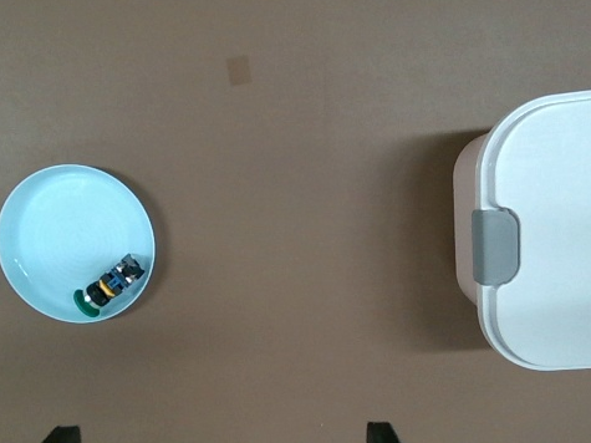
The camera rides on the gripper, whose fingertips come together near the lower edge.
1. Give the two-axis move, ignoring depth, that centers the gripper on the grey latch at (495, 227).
20.7 centimeters right; 6.1 centimeters up
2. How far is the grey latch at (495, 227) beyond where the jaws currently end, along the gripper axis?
23.9 centimeters
